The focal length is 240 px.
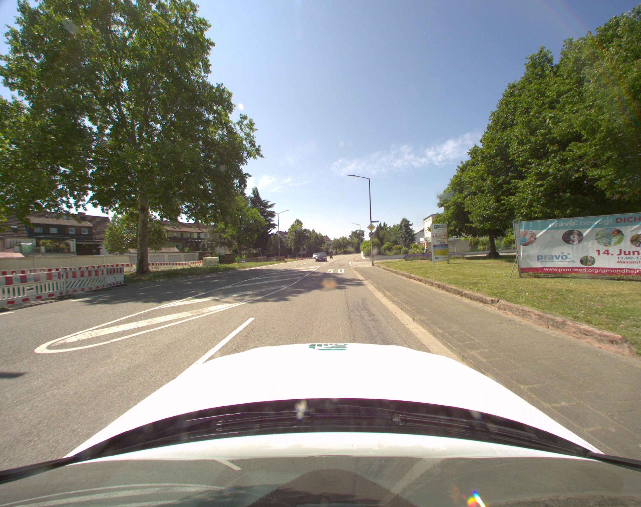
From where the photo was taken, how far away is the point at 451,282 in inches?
318

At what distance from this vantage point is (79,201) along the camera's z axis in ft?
48.2

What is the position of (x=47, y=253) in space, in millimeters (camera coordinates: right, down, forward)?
(-45936, 229, 39667)

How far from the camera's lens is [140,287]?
41.2 feet

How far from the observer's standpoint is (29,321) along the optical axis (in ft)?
19.0

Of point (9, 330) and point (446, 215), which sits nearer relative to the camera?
point (9, 330)

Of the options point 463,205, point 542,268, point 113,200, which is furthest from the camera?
point 463,205

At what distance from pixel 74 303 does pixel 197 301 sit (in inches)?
169

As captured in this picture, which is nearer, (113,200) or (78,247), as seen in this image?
(113,200)

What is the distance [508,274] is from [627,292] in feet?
14.0

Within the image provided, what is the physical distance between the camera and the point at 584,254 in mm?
7397

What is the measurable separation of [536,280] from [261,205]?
5943cm

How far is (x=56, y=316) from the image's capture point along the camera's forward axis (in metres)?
6.19

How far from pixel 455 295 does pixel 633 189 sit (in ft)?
25.1

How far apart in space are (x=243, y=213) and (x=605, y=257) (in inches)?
1756

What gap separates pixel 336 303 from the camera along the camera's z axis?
732 cm

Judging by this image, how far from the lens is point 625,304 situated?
4405 millimetres

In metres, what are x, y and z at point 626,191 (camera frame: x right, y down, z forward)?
(10.59, -2.11, 8.44)

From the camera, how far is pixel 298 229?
6531 cm

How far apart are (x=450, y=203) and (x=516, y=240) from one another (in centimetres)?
1293

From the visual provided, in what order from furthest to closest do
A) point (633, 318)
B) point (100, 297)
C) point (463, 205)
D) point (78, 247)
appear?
point (78, 247) → point (463, 205) → point (100, 297) → point (633, 318)

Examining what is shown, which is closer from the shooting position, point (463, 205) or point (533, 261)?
point (533, 261)

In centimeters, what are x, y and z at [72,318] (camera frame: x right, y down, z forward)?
(-625, 162, 593)
